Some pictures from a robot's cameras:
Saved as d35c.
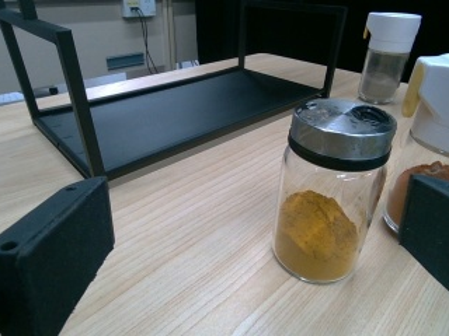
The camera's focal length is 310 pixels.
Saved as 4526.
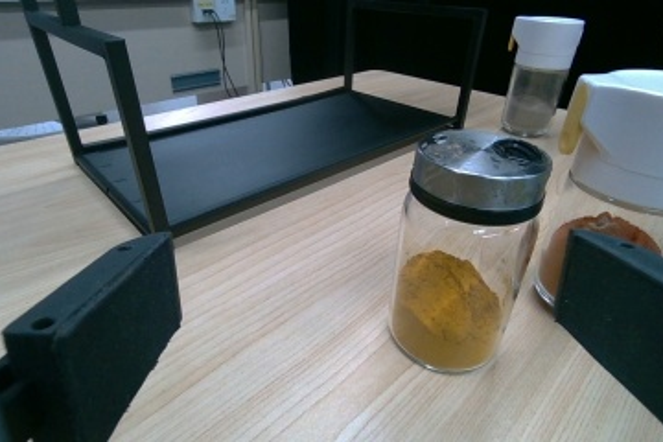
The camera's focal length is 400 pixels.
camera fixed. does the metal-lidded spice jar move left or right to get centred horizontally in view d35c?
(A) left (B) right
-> (A)
